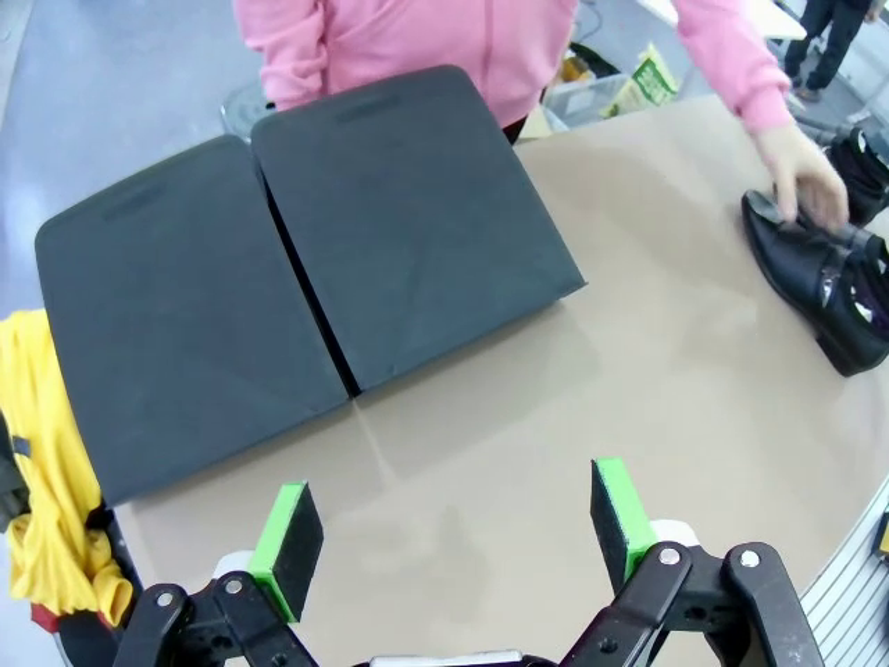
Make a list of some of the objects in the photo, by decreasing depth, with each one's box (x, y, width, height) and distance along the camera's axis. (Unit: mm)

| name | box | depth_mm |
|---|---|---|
| clear plastic bin | [542, 74, 87, 58] | 1804 |
| green snack bag | [603, 44, 75, 74] | 1611 |
| yellow cloth | [0, 311, 133, 314] | 602 |

